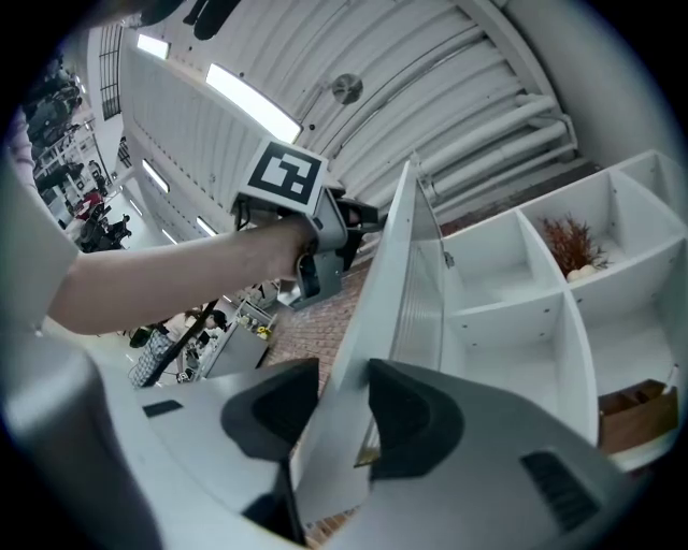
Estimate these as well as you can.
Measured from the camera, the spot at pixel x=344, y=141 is 121 centimetres away.
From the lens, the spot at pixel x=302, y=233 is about 16 centimetres away.
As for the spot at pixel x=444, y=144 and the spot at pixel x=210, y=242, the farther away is the spot at pixel x=444, y=144.
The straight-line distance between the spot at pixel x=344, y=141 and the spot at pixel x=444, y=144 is 84 centimetres.
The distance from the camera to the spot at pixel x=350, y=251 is 22 centimetres.
